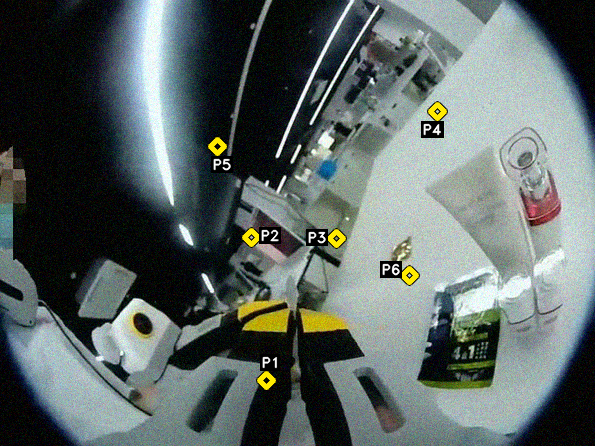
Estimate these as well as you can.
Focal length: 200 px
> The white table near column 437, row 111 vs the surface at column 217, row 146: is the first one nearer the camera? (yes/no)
yes
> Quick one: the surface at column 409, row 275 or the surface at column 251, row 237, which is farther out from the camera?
the surface at column 251, row 237
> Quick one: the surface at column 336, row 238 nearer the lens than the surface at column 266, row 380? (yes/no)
no
